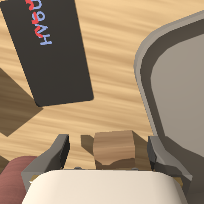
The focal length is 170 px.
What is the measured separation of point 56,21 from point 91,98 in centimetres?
6.7

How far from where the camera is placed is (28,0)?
12.7 cm

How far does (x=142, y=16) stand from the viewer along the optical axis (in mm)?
127

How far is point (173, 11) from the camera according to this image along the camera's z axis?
12.5cm

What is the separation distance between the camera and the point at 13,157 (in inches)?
7.66

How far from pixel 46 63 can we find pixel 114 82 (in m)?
0.059

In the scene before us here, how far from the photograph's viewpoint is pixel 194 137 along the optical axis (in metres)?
0.168

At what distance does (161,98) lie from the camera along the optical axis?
0.152m

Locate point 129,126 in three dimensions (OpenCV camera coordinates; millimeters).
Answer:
(27, 25, 170)

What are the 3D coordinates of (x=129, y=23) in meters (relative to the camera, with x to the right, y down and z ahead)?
(0.021, -0.059, 0.130)

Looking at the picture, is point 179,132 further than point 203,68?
Yes

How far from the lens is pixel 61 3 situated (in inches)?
4.98

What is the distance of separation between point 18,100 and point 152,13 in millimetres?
136

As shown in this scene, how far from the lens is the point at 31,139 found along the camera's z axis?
183mm

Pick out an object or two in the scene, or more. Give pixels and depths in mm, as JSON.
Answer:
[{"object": "card", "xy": [49, 49], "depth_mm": 141}, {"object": "block", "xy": [114, 150], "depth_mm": 154}, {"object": "tray", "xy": [201, 96], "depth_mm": 149}]

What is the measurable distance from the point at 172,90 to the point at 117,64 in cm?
5.4
